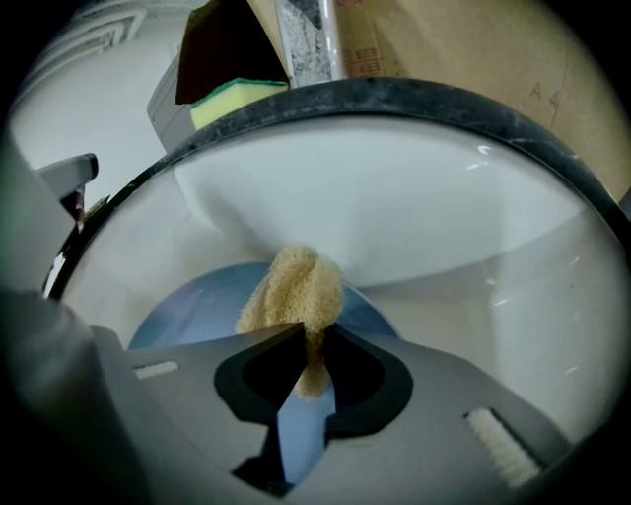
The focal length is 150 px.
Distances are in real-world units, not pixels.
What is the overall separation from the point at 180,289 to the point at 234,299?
64 millimetres

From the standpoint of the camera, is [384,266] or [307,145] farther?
[384,266]

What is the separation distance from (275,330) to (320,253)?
0.068 meters

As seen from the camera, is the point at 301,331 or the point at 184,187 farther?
the point at 184,187

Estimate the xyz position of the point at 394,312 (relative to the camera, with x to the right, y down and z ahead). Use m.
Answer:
(0.065, 0.053, 0.112)

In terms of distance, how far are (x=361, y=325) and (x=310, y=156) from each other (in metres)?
0.127

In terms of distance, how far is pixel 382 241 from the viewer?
0.089 meters

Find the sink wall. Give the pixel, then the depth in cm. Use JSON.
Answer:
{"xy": [394, 208], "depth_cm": 7.2}

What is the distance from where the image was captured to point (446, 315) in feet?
0.272

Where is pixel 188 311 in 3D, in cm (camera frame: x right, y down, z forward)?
(-13.5, 6.5, 12.1)

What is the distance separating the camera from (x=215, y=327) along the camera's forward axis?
12.2 centimetres

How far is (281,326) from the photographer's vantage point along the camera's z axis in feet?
0.309

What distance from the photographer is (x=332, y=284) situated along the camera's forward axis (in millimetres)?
103

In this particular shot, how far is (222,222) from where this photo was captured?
0.166 m

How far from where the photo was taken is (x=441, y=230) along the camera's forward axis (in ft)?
0.215

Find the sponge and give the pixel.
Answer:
(297,289)

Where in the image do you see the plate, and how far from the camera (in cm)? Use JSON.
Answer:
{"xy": [192, 307], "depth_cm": 12.4}

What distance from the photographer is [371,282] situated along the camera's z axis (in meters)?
0.118

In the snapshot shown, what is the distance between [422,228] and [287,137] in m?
0.088

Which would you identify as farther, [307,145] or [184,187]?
[184,187]
